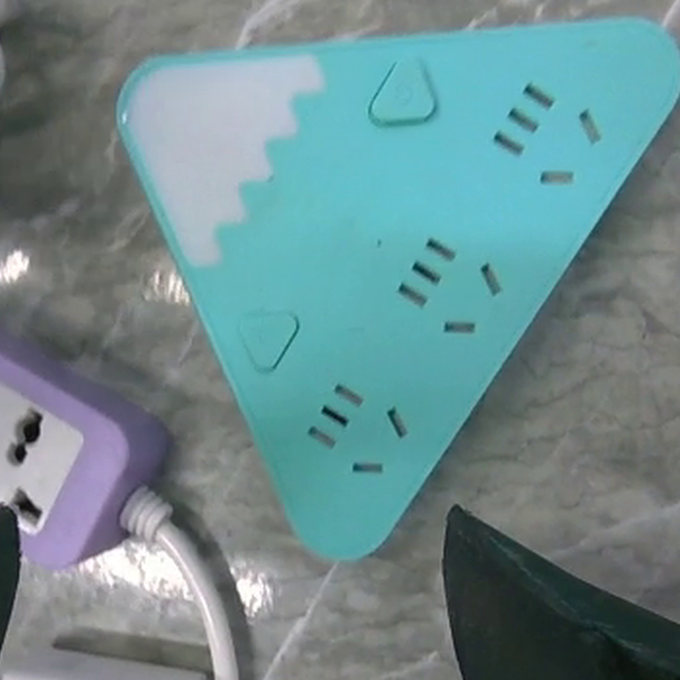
[request] From the camera's view, which way, left or right, would the teal triangular socket block at (432, 268) need to slide to meet the gripper?
A. right B. left
[reply] B
[request] Suppose a hand presses on the camera-view right side of the teal triangular socket block at (432, 268) and shoves it sideways; will the teal triangular socket block at (432, 268) go toward the gripper or away from the gripper?
A. toward the gripper B. away from the gripper
[reply] A
